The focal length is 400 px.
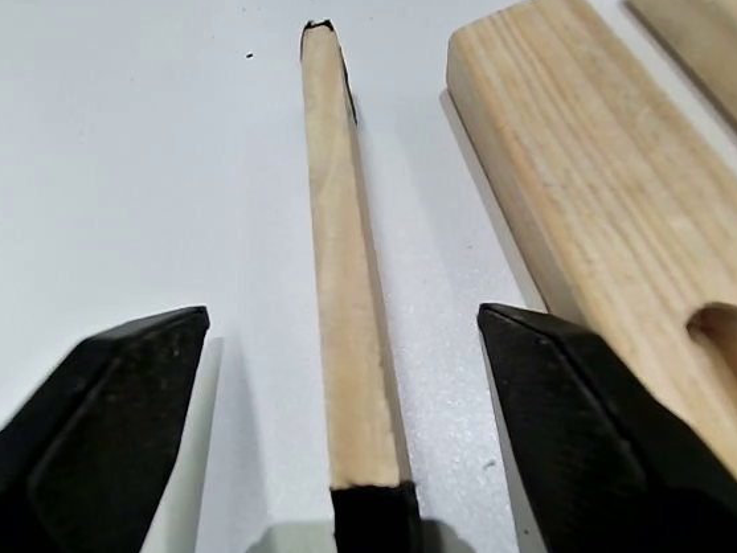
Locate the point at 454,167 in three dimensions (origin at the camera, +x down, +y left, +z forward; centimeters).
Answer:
(-3.7, -2.9, 13.9)

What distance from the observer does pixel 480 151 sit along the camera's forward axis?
135 millimetres

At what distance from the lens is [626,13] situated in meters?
0.166

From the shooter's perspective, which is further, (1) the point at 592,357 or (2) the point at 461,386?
(2) the point at 461,386

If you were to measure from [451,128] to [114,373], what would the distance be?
129mm

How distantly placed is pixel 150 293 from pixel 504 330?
0.356ft

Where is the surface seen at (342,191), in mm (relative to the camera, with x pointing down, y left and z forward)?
(-21, 7, 103)

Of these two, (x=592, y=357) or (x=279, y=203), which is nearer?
(x=592, y=357)

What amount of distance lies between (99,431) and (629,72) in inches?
6.12

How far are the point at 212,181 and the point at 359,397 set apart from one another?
10.8cm

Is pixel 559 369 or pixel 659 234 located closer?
pixel 559 369

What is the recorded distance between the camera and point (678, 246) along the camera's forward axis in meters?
0.091

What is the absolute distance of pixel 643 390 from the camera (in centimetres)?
5.7

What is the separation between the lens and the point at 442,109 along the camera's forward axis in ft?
0.502

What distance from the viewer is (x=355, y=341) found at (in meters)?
0.082

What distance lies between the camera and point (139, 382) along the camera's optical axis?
7.0cm

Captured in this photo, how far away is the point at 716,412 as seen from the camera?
74mm
